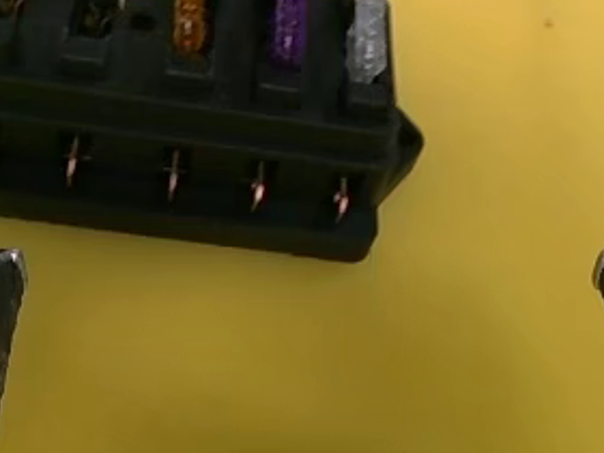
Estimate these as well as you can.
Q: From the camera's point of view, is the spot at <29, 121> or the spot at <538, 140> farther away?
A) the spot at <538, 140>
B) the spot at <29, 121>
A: A)
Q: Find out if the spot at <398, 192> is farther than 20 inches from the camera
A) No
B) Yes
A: A)
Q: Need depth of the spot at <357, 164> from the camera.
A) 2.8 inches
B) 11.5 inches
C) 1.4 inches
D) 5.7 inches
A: D)
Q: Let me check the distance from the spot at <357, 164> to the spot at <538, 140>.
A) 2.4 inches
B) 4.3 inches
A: A)
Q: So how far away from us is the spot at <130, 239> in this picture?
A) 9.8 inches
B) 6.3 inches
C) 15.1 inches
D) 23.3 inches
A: B)
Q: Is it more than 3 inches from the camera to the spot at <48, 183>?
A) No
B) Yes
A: B)
